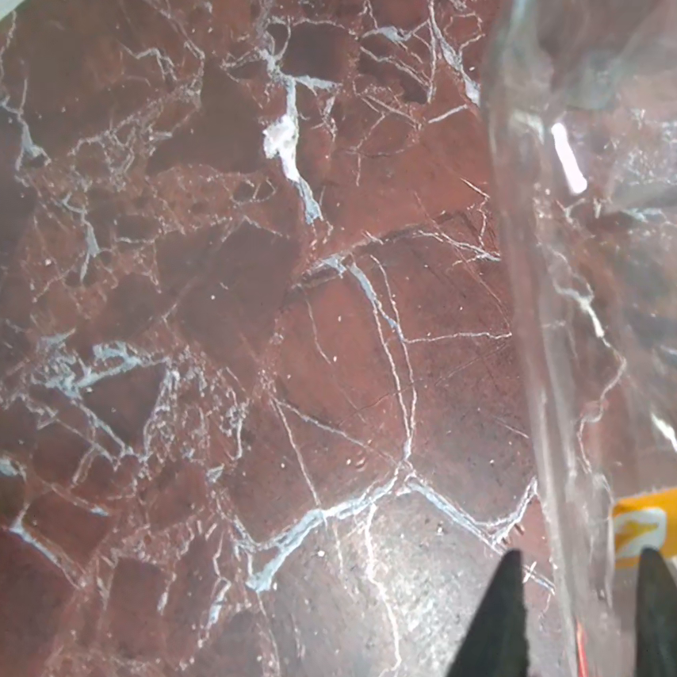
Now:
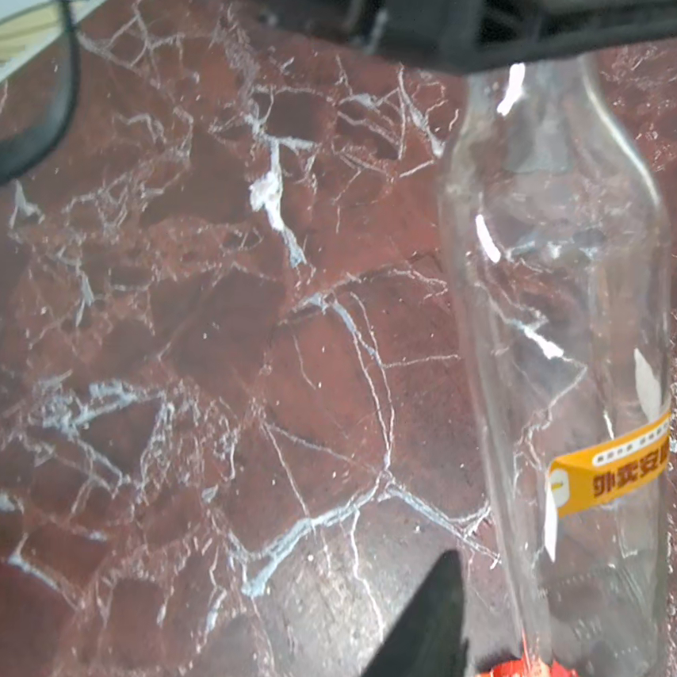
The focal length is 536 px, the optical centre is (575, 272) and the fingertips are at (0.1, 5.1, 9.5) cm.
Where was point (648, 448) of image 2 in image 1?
out of view
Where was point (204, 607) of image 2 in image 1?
[207, 598]
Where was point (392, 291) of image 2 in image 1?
[417, 255]
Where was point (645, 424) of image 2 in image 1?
out of view
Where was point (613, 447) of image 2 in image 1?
out of view
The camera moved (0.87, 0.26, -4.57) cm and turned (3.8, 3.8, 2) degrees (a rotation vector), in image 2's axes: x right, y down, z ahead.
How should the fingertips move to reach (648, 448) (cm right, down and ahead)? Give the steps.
Match in image 1: out of view, so can't triangulate
Estimated depth ≈ 14.8 cm
Right of the camera ≈ 2.0 cm
Down from the camera ≈ 4.5 cm
Offset = (right, down, depth) − fingertips = (2.0, 4.5, 14.8) − (0.1, 5.1, 9.5) = (1.9, -0.6, 5.3) cm
Between the fingers? no
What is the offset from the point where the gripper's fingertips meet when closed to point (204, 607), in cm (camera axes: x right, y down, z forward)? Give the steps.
Match in image 1: (207, 598)
Lens distortion: small
With the camera's turn undone = (207, 598) rotated by (-3.8, -3.8, -2) degrees = (147, 682)
Disparity in y = 682 − 607 = 75 px
Pixels from centre = 682 − 272 = 410 px
Depth = (focal length × move down − pixels from centre × move ahead) ÷ disparity = (536 × 0.26 − 410 × (-4.57)) ÷ 75 = (139.36 − (-1873.7)) ÷ 75 = 2013.06 ÷ 75 = 26.8 cm
Right of the camera ≈ -18.6 cm
Down from the camera ≈ 15.7 cm
Offset = (right, down, depth) − fingertips = (-18.6, 15.7, 26.8) − (0.1, 5.1, 9.5) = (-18.7, 10.6, 17.3) cm
Between the fingers? no
